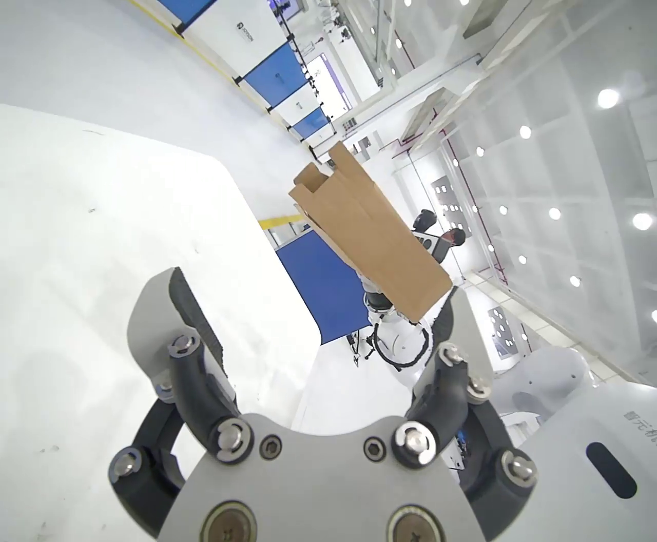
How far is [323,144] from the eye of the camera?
6597 mm

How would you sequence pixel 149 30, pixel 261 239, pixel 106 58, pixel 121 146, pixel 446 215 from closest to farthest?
pixel 121 146
pixel 261 239
pixel 106 58
pixel 149 30
pixel 446 215

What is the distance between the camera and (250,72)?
3.772 metres

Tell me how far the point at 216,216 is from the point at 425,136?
8.309 m

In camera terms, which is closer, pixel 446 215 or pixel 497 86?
pixel 497 86

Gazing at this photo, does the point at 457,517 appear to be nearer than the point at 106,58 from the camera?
Yes

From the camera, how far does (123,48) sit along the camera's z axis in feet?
5.230

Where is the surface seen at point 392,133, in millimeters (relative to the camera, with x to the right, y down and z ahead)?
(2197, -4341, 7280)

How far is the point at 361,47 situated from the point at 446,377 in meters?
8.023

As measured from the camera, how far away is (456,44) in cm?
490.5

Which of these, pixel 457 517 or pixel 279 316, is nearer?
pixel 457 517

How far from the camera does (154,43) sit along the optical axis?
6.665 feet

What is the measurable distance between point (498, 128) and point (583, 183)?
2.263 m

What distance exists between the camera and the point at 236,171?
2444 millimetres

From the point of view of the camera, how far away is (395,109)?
19.134 feet

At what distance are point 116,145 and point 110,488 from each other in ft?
1.494

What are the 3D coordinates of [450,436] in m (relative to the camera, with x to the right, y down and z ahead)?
(0.035, 0.043, 0.064)

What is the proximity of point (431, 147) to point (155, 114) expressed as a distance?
760.2 centimetres

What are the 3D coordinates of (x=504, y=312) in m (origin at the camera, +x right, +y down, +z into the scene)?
(5.178, 0.978, 6.725)

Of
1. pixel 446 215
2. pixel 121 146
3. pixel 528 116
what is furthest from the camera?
pixel 446 215

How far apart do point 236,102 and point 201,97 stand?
43.91 inches

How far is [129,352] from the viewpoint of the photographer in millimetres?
266

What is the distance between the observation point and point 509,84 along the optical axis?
15.006ft
